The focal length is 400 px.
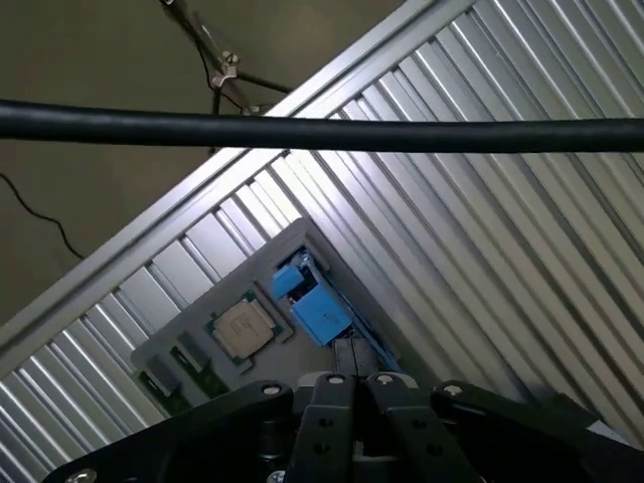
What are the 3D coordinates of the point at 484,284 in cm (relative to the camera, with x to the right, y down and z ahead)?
(14.9, 3.5, 36.0)

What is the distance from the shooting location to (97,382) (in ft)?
1.197

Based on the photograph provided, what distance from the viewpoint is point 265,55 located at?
115.7 centimetres

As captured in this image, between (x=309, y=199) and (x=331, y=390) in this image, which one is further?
(x=309, y=199)

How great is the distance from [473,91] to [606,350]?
27.0 cm

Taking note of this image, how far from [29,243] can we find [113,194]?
30.1 centimetres

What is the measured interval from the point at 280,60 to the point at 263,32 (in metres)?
0.097

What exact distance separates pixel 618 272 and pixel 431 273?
0.173 m

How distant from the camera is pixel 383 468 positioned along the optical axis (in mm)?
80

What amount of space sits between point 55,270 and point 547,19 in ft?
4.402

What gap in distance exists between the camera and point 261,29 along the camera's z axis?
115.4 cm

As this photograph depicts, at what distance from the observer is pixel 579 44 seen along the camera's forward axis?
34.6 cm

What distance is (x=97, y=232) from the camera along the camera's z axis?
118.0 centimetres

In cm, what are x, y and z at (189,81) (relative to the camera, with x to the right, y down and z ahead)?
(-38.8, -48.5, 115.7)

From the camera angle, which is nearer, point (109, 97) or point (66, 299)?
point (66, 299)

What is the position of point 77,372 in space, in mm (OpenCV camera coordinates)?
(-226, 118, 364)

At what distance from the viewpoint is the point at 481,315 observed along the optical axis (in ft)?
1.189

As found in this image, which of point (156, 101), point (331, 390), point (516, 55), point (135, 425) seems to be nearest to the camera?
point (331, 390)

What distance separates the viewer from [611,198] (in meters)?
0.355

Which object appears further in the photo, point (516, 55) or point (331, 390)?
point (516, 55)

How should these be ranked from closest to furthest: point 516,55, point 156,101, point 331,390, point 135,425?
point 331,390 < point 516,55 < point 135,425 < point 156,101

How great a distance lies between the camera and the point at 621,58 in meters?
0.346

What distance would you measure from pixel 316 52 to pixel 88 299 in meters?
1.029
